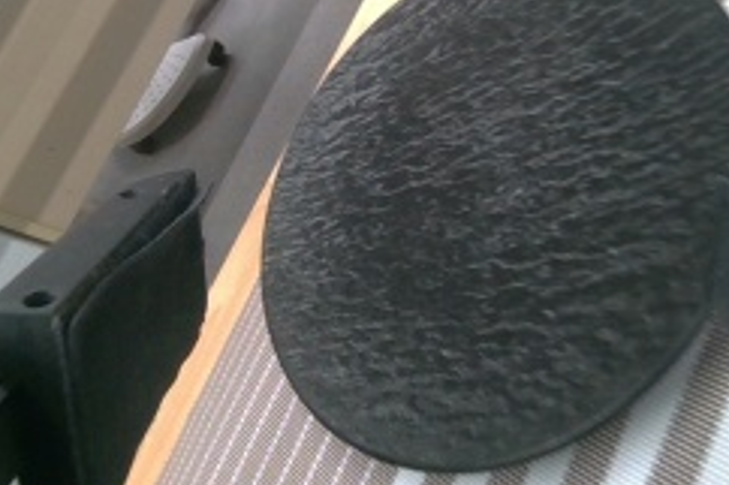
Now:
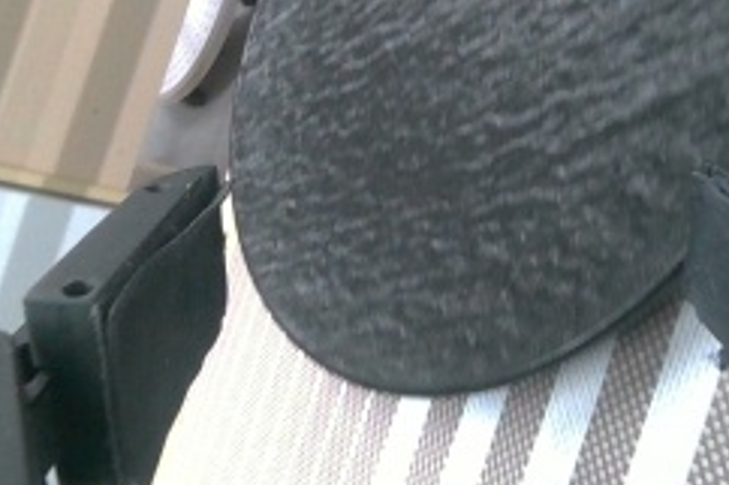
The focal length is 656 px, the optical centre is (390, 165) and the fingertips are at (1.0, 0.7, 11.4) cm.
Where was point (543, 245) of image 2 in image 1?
[534, 367]
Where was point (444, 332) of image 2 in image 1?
[451, 424]
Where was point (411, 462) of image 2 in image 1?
out of view
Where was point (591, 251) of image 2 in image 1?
[570, 377]
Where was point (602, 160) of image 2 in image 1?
[581, 311]
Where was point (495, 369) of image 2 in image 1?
[493, 456]
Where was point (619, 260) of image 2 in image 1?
[590, 386]
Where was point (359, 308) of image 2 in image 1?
[377, 396]
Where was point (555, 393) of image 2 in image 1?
[528, 480]
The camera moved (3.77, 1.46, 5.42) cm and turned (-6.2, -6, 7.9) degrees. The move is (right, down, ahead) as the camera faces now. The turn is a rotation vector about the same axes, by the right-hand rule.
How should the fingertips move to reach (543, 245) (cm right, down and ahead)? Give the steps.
Same point in image 1: (534, 367)
Lens distortion: small
With the camera's turn undone = (534, 367) rotated by (6.2, 6, -7.9) degrees = (625, 270)
Shift in x = 625 - 543 = 82 px
Pixels from centre = 625 - 390 = 235 px
Depth = (focal length * move right - pixels from centre * move ahead) / shift = (656 * 3.77 - 235 * 5.42) / 82 = (2473.12 - 1273.7) / 82 = 1199.42 / 82 = 14.6 cm
Right of the camera = (x - centre x) * depth / focal length = (543 - 390) * 14.6 / 656 = 3.4 cm
Down from the camera = (y - centre y) * depth / focal length = (245 - 165) * 14.6 / 656 = 1.8 cm
Offset = (right, down, depth) - fingertips = (3.4, 1.8, 14.6) - (1.0, 0.7, 11.4) = (2.4, 1.1, 3.2) cm
Between the fingers? no
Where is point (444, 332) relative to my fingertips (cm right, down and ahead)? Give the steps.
Same point in image 1: (451, 424)
Lens distortion: small
With the camera's turn undone = (451, 424) rotated by (6.2, 6, -7.9) degrees = (548, 334)
Shift in x = 548 - 444 = 104 px
Pixels from centre = 548 - 390 = 158 px
Depth = (focal length * move right - pixels from centre * move ahead) / shift = (656 * 3.77 - 158 * 5.42) / 104 = (2473.12 - 856.36) / 104 = 1616.76 / 104 = 15.5 cm
Right of the camera = (x - centre x) * depth / focal length = (444 - 390) * 15.5 / 656 = 1.3 cm
Down from the camera = (y - centre y) * depth / focal length = (332 - 165) * 15.5 / 656 = 3.9 cm
Offset = (right, down, depth) - fingertips = (1.3, 3.9, 15.5) - (1.0, 0.7, 11.4) = (0.3, 3.2, 4.1) cm
Between the fingers? no
